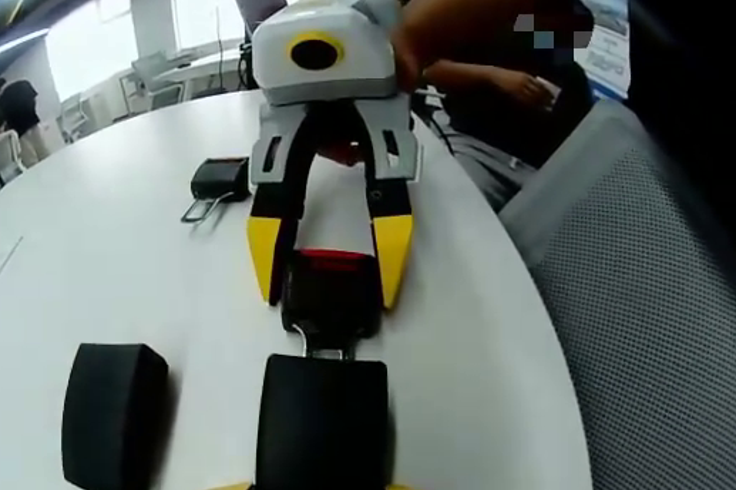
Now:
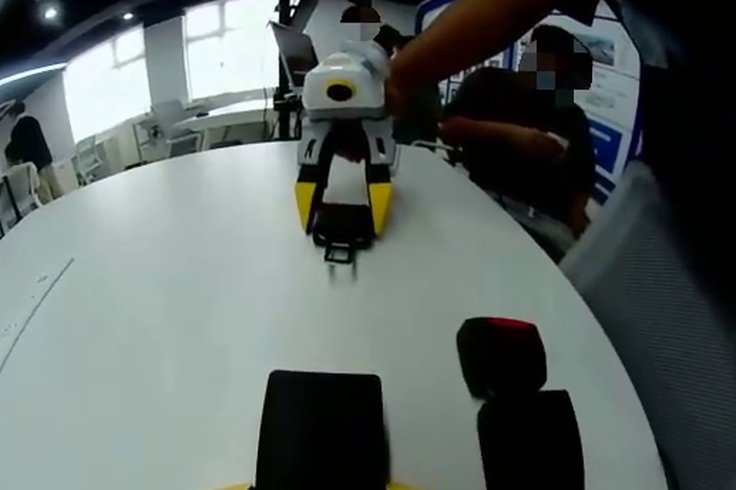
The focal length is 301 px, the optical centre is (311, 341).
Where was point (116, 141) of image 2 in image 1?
[102, 96]
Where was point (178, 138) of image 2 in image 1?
[160, 90]
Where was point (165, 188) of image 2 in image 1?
[110, 152]
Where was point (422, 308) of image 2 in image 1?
hidden
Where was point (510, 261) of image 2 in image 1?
[428, 205]
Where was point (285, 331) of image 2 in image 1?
[142, 290]
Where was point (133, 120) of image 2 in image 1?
[119, 74]
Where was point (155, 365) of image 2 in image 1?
[53, 326]
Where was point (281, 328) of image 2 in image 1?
[140, 287]
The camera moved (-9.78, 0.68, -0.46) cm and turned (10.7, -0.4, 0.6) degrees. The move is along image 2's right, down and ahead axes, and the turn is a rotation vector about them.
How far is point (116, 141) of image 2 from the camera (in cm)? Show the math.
Match in image 1: (102, 96)
Lens distortion: too large to triangulate
Estimated depth ≈ 300.3 cm
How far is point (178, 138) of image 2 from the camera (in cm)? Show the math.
Match in image 1: (160, 90)
Lens distortion: too large to triangulate
Estimated depth ≈ 163.0 cm
